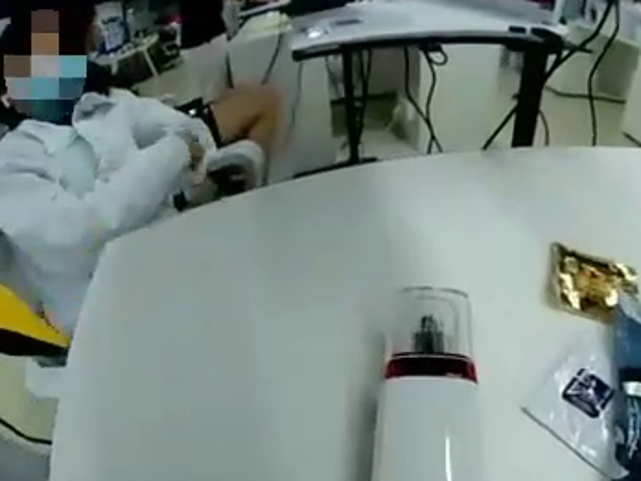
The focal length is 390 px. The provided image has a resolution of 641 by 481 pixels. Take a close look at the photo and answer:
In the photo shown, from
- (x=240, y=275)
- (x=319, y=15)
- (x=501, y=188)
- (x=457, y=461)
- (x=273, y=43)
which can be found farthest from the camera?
(x=273, y=43)

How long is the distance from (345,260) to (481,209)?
0.376 ft

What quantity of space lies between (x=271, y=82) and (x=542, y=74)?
1.215m

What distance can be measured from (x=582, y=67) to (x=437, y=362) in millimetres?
3740

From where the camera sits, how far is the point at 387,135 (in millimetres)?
1878

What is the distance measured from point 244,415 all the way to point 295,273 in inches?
3.95

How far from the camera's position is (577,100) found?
9.052 feet

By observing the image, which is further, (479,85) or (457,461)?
(479,85)

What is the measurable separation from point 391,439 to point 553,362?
0.351 feet

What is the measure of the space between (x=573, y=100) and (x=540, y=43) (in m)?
3.296

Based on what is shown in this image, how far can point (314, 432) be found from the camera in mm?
161

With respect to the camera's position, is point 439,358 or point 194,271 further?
point 194,271

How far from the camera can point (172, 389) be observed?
7.72 inches

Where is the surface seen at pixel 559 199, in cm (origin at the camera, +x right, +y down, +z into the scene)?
(19.3, -4.3, 28.0)

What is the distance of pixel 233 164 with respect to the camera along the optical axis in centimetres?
78.5

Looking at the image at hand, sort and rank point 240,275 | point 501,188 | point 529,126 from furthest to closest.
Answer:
point 529,126
point 501,188
point 240,275

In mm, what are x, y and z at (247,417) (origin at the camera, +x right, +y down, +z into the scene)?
(-39, 83, 174)

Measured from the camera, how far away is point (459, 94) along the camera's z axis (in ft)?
5.344

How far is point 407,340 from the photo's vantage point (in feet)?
0.500

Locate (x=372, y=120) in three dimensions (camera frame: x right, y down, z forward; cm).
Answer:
(24.9, -65.2, 202.1)

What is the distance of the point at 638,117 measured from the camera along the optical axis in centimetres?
196.9

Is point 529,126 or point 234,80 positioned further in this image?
point 234,80

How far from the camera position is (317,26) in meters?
0.370
